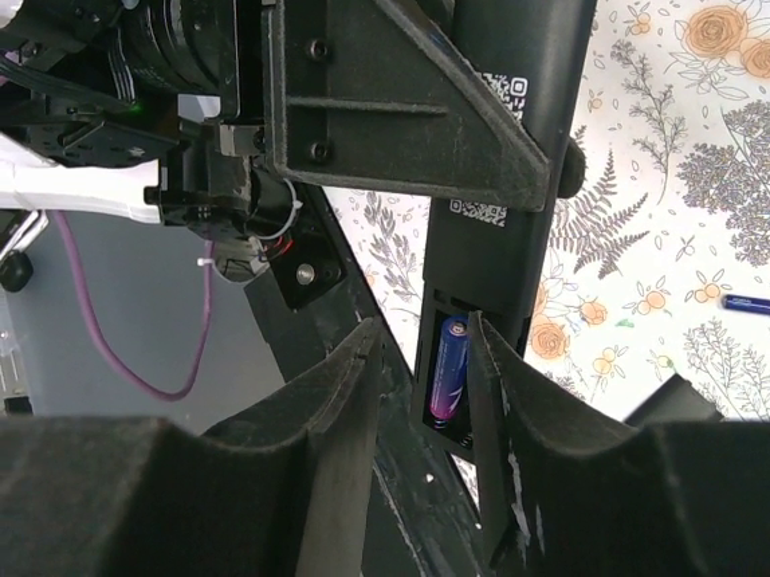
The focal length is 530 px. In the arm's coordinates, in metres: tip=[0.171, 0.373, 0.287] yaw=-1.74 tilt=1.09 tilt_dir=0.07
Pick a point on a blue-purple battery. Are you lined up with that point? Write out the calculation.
Blue-purple battery: pixel (451, 362)
Where the gripper would land, going straight down: (455, 331)
Gap right in the picture ≈ -0.003 m
Gap up in the picture ≈ -0.010 m
Picture right, in the arm's axes = (cos(yaw), sin(yaw)) = (cos(-1.74), sin(-1.74)) = (-0.168, -0.986)
Picture up, in the arm's axes = (-sin(yaw), cos(yaw)) = (0.986, -0.168)
Move = gap right · picture right + gap up · picture up = -0.003 · (-0.168, -0.986) + (-0.010) · (0.986, -0.168) = (-0.009, 0.005) m
New position = tip + move = (0.171, 0.373) + (-0.009, 0.005) = (0.162, 0.378) m
Distance to move = √((-0.009)² + 0.005²) = 0.010 m
Lined up (within 0.02 m)? 0.010 < 0.02, so yes
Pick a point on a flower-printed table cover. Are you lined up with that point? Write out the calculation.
Flower-printed table cover: pixel (717, 128)
Where the gripper would land, going straight down: (455, 331)
Gap right in the picture ≈ 0.101 m
Gap up in the picture ≈ 0.147 m
Picture right, in the arm's axes = (cos(yaw), sin(yaw)) = (cos(-1.74), sin(-1.74)) = (-0.168, -0.986)
Picture up, in the arm's axes = (-sin(yaw), cos(yaw)) = (0.986, -0.168)
Move = gap right · picture right + gap up · picture up = 0.101 · (-0.168, -0.986) + 0.147 · (0.986, -0.168) = (0.128, -0.124) m
New position = tip + move = (0.171, 0.373) + (0.128, -0.124) = (0.299, 0.249) m
Distance to move = √(0.128² + (-0.124)²) = 0.178 m
Lined up (within 0.02 m)? 0.178 ≥ 0.02, so no
